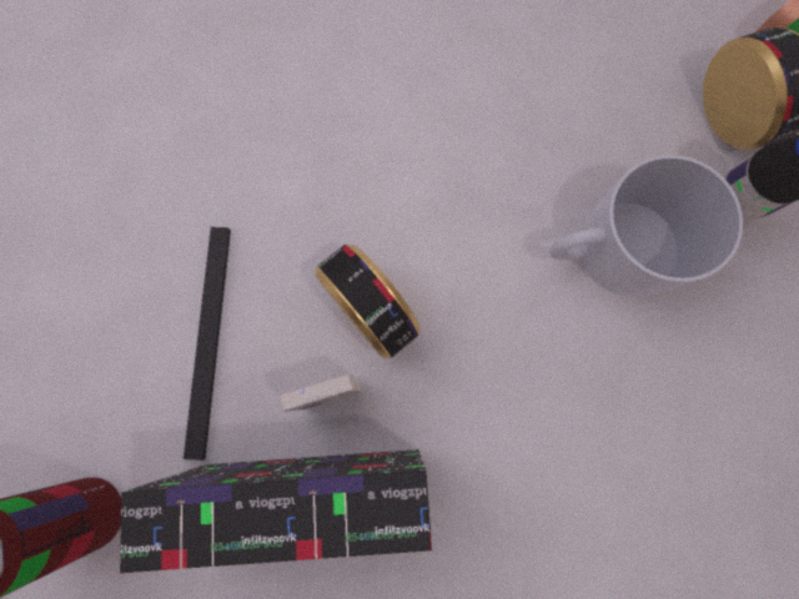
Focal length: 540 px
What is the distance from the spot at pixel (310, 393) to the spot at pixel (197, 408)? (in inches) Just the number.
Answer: 4.8
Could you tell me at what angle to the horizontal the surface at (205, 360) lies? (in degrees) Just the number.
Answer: 0
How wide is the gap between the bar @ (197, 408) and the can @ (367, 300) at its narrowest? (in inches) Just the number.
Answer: 3.3
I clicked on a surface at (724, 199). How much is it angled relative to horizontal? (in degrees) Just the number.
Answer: 89
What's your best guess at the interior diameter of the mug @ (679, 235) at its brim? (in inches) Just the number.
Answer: 3.3
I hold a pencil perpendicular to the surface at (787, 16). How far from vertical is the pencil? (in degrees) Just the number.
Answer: 52
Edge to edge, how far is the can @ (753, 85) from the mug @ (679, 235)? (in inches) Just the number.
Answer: 2.7
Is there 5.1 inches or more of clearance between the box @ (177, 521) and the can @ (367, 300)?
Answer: no
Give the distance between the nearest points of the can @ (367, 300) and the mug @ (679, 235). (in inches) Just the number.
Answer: 4.4
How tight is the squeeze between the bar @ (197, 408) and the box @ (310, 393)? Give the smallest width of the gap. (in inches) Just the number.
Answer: 2.7
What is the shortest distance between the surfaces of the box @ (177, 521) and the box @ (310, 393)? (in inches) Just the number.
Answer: 1.4
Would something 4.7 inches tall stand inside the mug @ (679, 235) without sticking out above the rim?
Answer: no
